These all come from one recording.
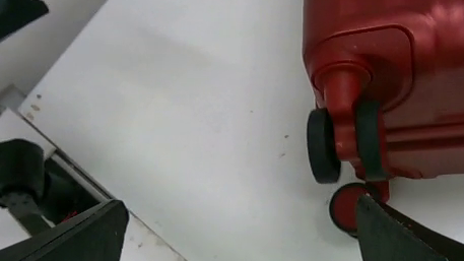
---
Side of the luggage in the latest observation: right.
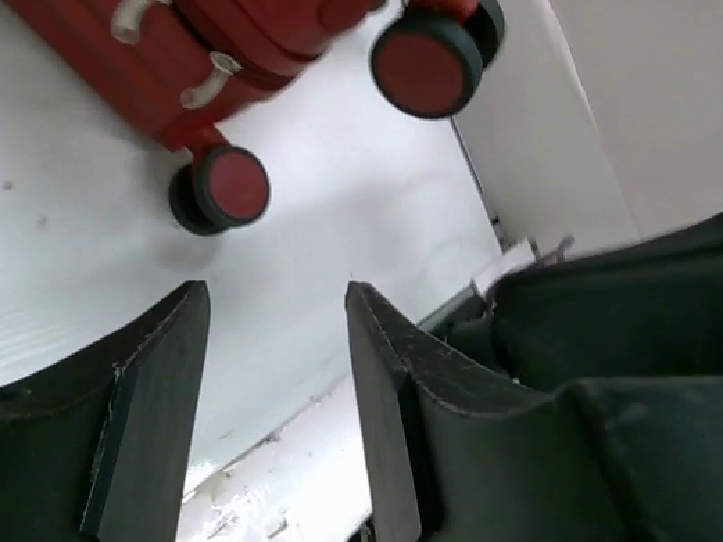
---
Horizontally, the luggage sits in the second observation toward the left.
